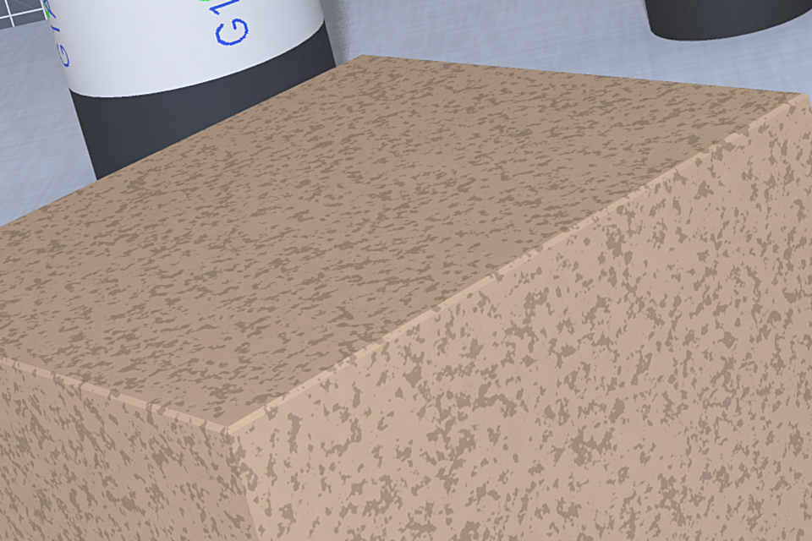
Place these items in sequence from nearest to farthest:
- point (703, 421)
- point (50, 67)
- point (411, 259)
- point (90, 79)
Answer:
point (411, 259), point (703, 421), point (90, 79), point (50, 67)

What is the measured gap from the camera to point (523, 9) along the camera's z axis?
81.8cm

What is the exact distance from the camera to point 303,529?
31.9 centimetres

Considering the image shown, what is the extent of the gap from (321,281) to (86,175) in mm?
411

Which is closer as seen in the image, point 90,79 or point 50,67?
point 90,79

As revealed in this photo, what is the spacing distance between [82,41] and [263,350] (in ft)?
1.205

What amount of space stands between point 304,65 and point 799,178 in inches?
12.88

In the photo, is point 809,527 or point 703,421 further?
point 809,527

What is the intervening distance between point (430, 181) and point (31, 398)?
8.3 cm

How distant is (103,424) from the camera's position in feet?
1.102

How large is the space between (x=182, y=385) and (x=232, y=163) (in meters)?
0.105

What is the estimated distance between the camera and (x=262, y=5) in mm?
676

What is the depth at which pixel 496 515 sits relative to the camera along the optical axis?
0.346 metres

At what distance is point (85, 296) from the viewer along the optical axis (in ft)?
1.222

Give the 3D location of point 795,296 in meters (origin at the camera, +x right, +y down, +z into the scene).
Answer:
(0.071, 0.005, 0.389)

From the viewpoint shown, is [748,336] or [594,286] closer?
[594,286]

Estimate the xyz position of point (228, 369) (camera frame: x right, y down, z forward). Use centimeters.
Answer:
(-2.7, 1.5, 32.8)

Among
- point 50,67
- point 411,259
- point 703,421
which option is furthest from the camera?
point 50,67

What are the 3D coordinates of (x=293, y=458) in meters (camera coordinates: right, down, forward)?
(-0.017, 0.028, 0.316)

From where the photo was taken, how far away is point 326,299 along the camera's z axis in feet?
1.132

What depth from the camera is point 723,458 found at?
38.2 cm

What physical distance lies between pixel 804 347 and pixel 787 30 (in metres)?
0.343

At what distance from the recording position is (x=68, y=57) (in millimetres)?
690
